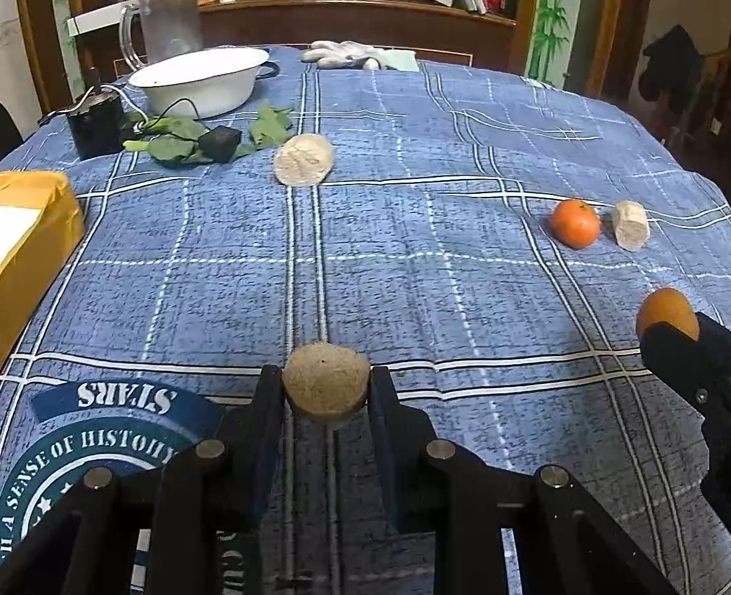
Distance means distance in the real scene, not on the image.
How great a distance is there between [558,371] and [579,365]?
0.015 m

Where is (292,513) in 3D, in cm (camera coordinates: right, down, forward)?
(-2.4, 7.7, 11.9)

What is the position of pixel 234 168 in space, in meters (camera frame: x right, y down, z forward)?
(-0.094, -0.094, 0.255)

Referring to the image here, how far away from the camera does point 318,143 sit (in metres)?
0.243

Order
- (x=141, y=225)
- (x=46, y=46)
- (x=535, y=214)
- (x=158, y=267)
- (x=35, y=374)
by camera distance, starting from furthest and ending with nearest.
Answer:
(x=46, y=46), (x=535, y=214), (x=141, y=225), (x=158, y=267), (x=35, y=374)

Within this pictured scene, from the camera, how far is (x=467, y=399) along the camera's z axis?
0.157 meters

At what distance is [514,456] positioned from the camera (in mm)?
139

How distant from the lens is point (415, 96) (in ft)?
1.286

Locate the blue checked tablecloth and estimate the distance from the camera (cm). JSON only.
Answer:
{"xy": [453, 293], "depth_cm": 19.7}

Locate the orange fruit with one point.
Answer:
(666, 313)

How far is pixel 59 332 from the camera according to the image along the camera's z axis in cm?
15.3

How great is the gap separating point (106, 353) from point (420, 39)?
900 mm

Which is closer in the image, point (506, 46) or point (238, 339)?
point (238, 339)

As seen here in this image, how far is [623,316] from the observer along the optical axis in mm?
196

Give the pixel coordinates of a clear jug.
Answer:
[165,22]

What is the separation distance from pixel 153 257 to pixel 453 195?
0.659 ft

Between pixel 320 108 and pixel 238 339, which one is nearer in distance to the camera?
pixel 238 339

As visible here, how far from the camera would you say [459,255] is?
216mm

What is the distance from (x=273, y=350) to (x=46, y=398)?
0.115m

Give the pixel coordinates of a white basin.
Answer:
(201, 78)

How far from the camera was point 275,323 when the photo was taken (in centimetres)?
17.4
